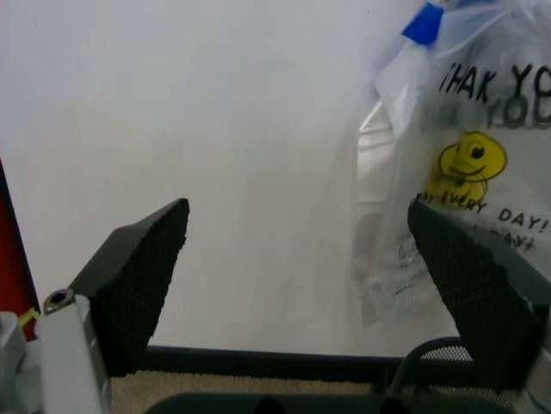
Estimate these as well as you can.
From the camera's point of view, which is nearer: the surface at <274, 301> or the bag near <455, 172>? the bag near <455, 172>
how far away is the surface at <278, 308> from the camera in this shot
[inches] 22.9 inches
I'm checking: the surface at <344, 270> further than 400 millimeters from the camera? yes
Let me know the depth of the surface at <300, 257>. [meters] 0.548 meters
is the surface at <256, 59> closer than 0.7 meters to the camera yes
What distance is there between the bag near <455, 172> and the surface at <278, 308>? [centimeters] 37.2 centimeters
